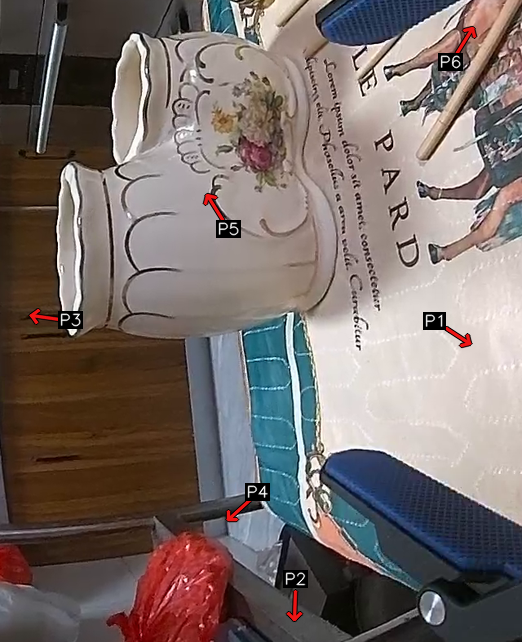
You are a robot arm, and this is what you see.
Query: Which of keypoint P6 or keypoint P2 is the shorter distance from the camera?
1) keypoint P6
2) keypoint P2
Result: 1
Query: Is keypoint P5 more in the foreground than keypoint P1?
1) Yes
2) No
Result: 2
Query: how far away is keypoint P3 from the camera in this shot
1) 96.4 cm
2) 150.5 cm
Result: 2
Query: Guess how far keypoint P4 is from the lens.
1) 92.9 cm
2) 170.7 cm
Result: 2
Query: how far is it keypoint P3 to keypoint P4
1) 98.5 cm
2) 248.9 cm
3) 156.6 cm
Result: 1
